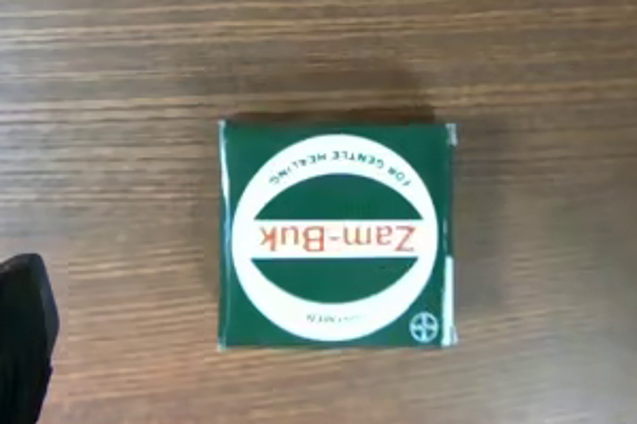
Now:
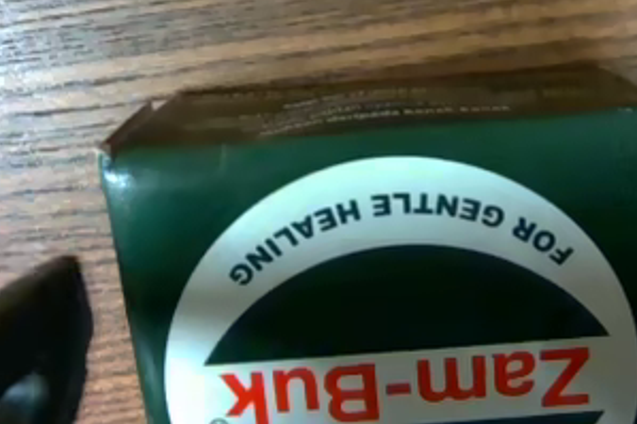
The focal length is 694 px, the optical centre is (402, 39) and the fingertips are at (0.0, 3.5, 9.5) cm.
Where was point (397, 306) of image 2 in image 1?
[337, 200]
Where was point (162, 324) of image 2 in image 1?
[236, 200]
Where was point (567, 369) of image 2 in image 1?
[406, 235]
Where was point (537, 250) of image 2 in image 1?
[397, 180]
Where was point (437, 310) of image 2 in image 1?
[353, 203]
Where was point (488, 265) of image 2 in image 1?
[376, 185]
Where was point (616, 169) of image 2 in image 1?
[431, 148]
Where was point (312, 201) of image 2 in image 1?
[306, 150]
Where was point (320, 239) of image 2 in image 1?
[308, 167]
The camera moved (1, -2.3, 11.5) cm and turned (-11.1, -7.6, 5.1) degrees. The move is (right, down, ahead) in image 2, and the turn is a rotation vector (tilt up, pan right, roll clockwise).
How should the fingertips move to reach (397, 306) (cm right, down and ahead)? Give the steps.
Match in image 1: (337, 200)
Lens distortion: small
Without the rotation = (337, 200) rotated by (11.1, 7.6, -5.1) degrees = (438, 63)
Parallax in y = 63 - 306 = -243 px
Pixels from centre = 63 - 39 = 24 px
Depth = (focal length * move down - pixels from centre * move ahead) / parallax = (694 * (-2.3) - 24 * 11.5) / (-243) = (-1596.2 - 276) / (-243) = -1872.2 / (-243) = 7.7 cm
Right of the camera = (x - centre x) * depth / focal length = (397 - 402) * 7.7 / 694 = -0.1 cm
Down from the camera = (y - centre y) * depth / focal length = (306 - 39) * 7.7 / 694 = 3.0 cm
From the fingertips = (right, down, depth) - fingertips = (-0.1, 3.0, 7.7) - (0.0, 3.5, 9.5) = (-0.1, -0.5, -1.8) cm
Between the fingers? maybe
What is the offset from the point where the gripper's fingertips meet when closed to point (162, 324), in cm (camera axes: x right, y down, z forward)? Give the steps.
Match in image 1: (236, 200)
Lens distortion: small
Without the rotation = (236, 200) rotated by (11.1, 7.6, -5.1) degrees = (342, 70)
Parallax in y = 70 - 324 = -254 px
Pixels from centre = 70 - 39 = 31 px
Depth = (focal length * move down - pixels from centre * move ahead) / parallax = (694 * (-2.3) - 31 * 11.5) / (-254) = (-1596.2 - 356.5) / (-254) = -1952.7 / (-254) = 7.7 cm
Right of the camera = (x - centre x) * depth / focal length = (162 - 402) * 7.7 / 694 = -2.7 cm
Down from the camera = (y - centre y) * depth / focal length = (324 - 39) * 7.7 / 694 = 3.2 cm
From the fingertips = (right, down, depth) - fingertips = (-2.7, 3.2, 7.7) - (0.0, 3.5, 9.5) = (-2.7, -0.3, -1.8) cm
Between the fingers? maybe
